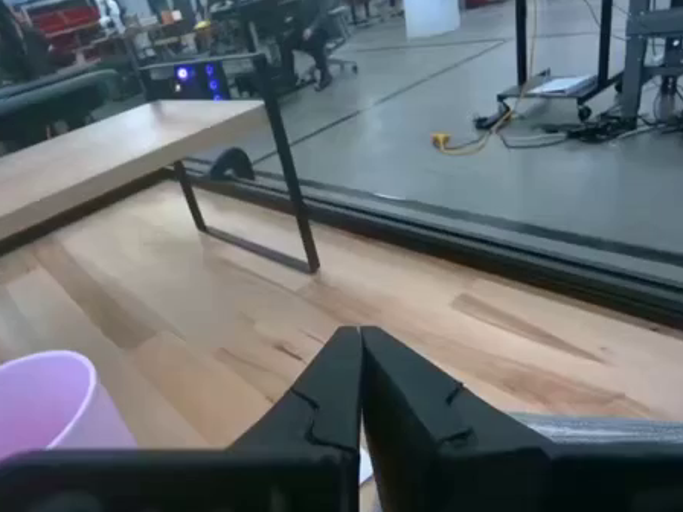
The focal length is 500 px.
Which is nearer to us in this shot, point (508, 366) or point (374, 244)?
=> Point (508, 366)
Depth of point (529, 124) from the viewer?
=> 250.6 centimeters
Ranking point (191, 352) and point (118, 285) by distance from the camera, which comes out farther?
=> Point (118, 285)
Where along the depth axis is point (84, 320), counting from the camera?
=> 43.5 centimeters
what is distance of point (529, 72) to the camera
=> 282.4 centimeters
